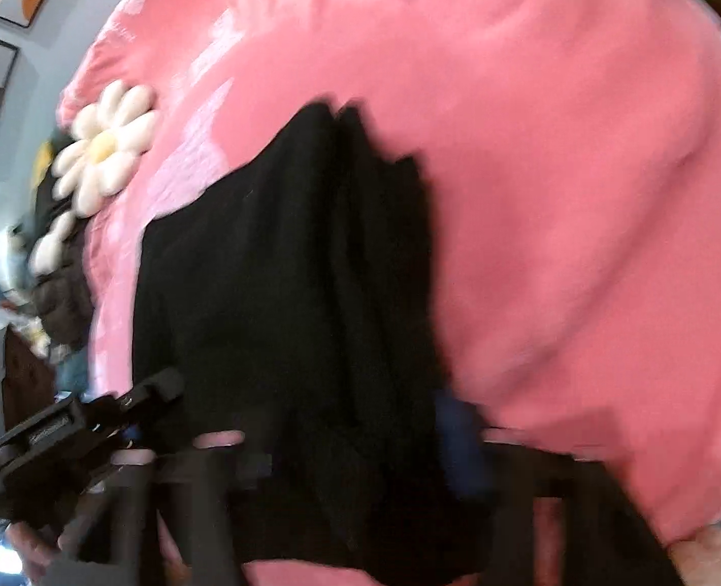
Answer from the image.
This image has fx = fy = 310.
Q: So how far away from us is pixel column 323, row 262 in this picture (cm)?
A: About 13.0 cm from the camera.
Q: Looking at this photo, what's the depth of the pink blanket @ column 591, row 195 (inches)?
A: 4.3 in or so.
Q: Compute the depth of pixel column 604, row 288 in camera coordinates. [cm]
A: The camera is 10.0 cm from pixel column 604, row 288.
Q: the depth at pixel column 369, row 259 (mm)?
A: Maybe 134 mm.
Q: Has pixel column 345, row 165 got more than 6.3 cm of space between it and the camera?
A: yes
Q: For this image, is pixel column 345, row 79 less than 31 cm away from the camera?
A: yes
